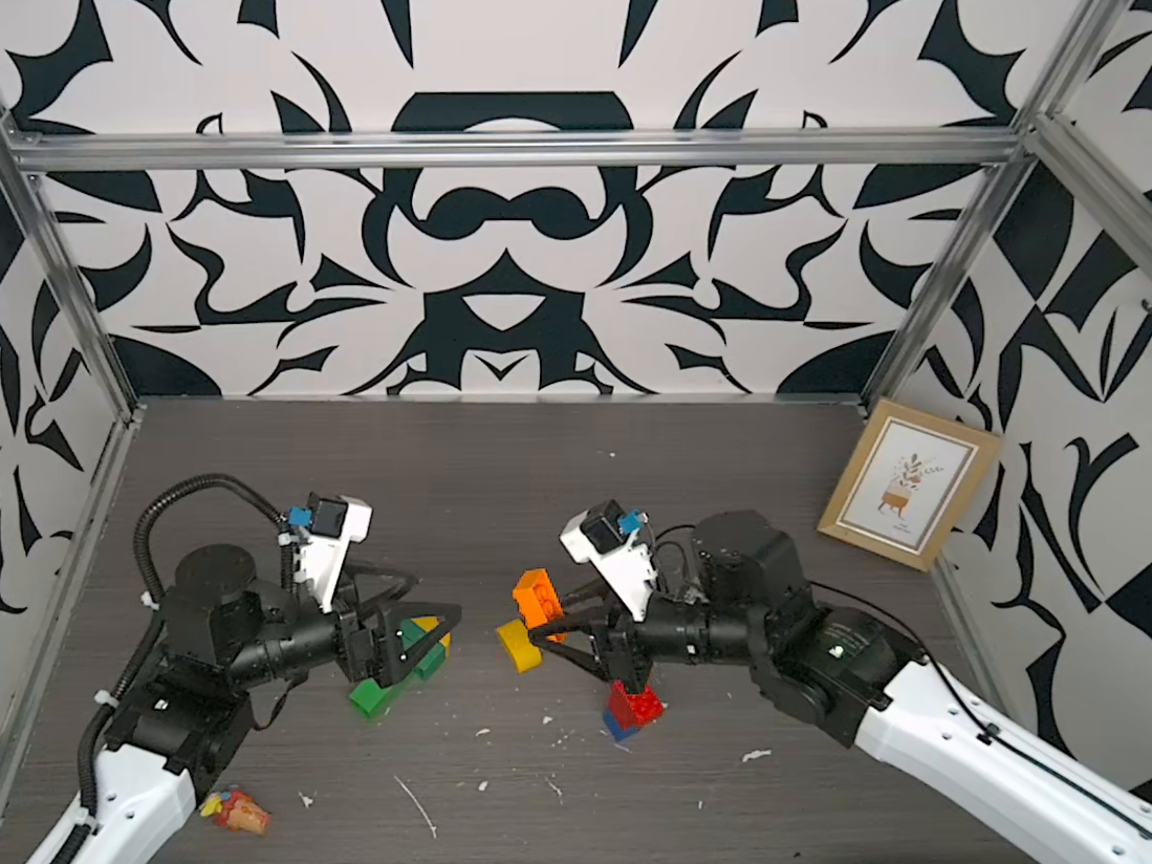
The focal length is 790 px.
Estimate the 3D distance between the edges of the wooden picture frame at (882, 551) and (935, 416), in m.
0.19
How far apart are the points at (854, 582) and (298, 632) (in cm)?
78.5
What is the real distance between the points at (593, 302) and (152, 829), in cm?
88.2
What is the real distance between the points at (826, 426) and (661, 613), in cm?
78.0
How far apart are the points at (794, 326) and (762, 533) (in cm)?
73.0
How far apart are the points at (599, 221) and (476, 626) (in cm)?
54.7
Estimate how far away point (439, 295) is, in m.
1.12
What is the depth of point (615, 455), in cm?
116.8
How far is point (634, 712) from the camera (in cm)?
82.3
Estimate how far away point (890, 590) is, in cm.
104.7
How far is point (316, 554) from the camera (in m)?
0.64
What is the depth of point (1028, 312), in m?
0.94
